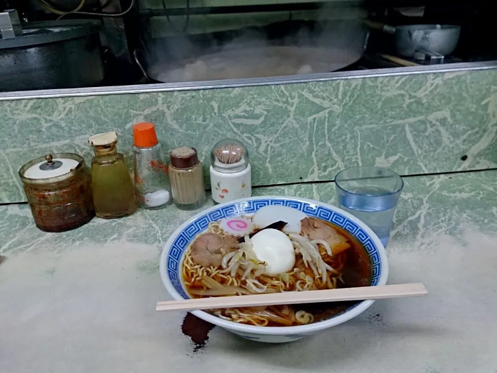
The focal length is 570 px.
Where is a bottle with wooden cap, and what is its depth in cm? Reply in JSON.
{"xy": [111, 178], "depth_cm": 65.3}
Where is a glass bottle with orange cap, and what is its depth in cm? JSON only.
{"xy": [149, 168], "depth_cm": 67.3}
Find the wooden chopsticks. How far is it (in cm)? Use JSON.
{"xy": [296, 297], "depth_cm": 48.9}
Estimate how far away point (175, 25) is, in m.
0.854
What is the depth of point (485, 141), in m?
0.726
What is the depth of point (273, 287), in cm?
52.7
